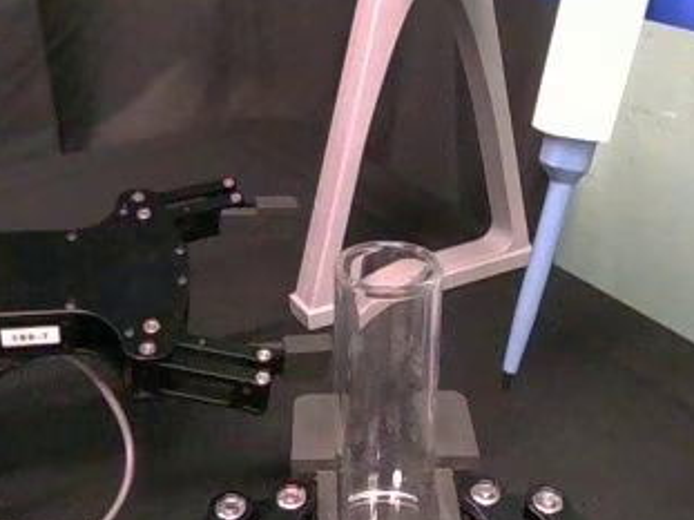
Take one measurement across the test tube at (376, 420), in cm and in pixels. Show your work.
Actual size ~ 1.4 cm
Opposite edges: (342, 420), (431, 420)
Apparent size = 431 - 342 = 89 px
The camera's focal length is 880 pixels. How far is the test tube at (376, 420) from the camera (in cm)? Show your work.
Depth = focal length * actual size / apparent size = 880 * 1.4 / 89 = 13.8 cm
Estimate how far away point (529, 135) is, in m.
0.867
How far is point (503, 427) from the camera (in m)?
0.434
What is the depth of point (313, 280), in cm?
51.4
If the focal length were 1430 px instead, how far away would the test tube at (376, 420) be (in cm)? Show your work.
Depth = focal length * actual size / apparent size = 1430 * 1.4 / 89 = 22.5 cm
